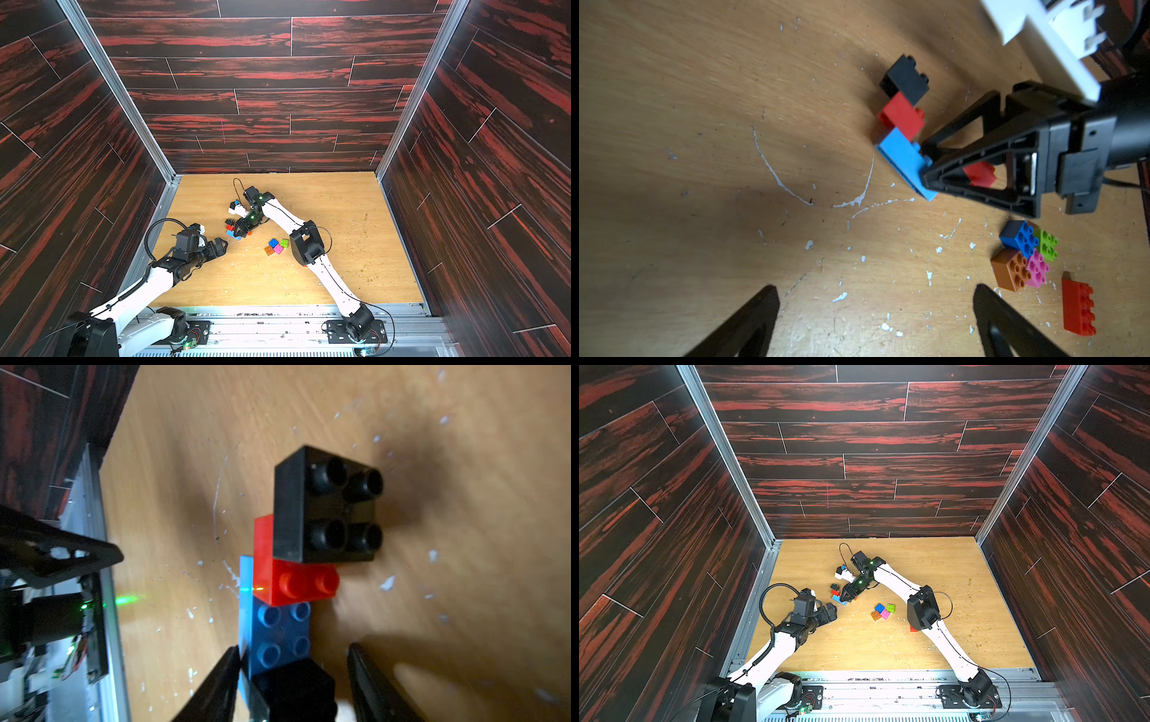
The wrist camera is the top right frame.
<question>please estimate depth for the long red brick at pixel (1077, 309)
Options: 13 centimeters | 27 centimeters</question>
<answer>27 centimeters</answer>
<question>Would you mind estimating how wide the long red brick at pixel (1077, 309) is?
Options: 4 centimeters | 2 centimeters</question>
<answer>4 centimeters</answer>
